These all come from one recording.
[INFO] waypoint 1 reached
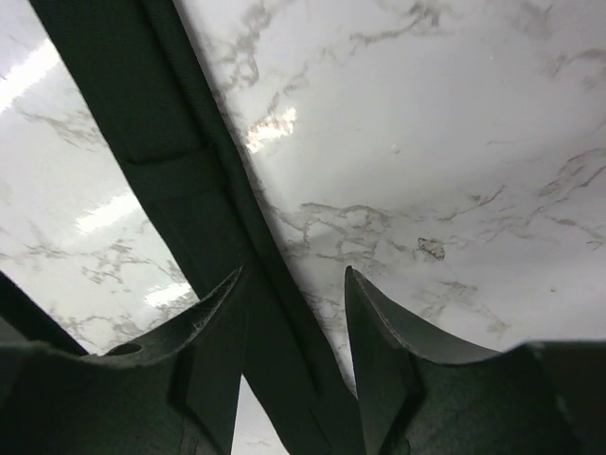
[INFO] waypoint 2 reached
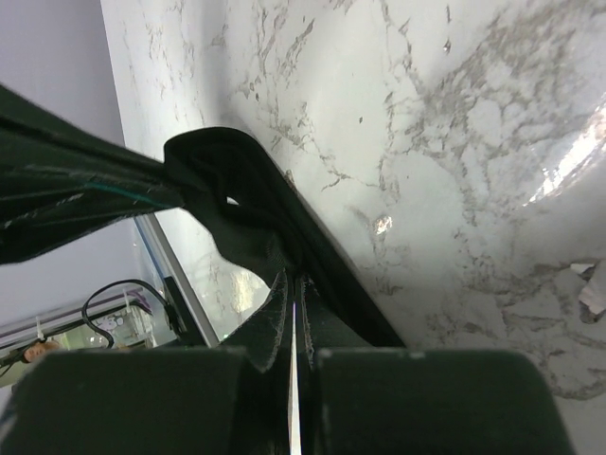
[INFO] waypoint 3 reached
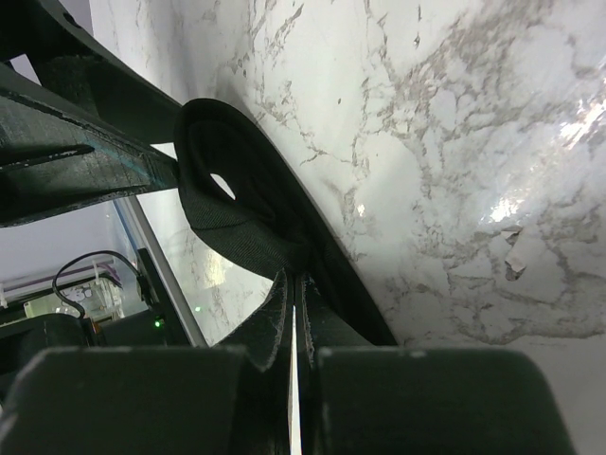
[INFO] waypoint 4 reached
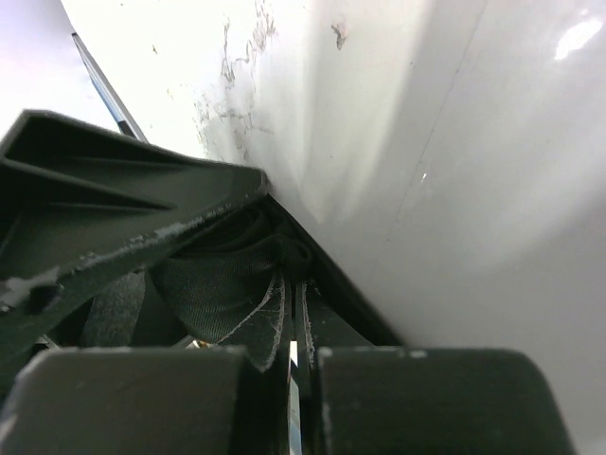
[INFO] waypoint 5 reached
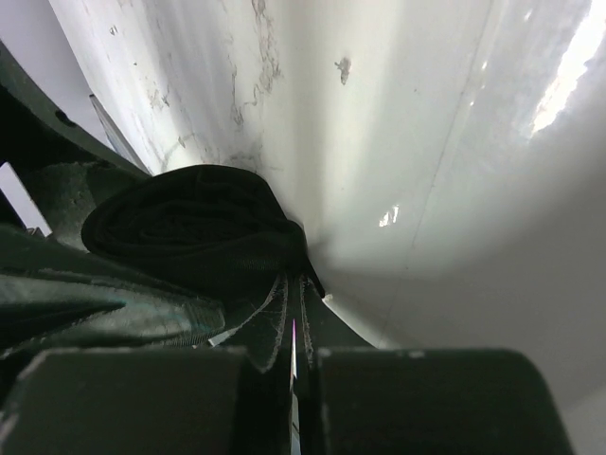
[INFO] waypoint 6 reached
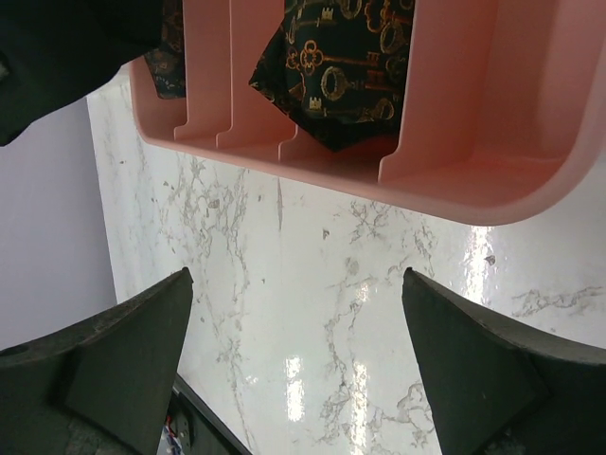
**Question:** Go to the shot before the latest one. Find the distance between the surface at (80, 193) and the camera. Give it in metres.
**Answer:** 0.158 m

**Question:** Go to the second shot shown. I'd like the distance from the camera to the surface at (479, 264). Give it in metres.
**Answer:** 0.085 m

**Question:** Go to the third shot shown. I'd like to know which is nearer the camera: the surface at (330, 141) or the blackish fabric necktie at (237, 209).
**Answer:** the surface at (330, 141)

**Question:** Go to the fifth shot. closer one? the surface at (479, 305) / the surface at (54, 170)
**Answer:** the surface at (479, 305)

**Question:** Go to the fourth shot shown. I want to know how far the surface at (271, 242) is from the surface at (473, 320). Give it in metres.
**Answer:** 0.071 m

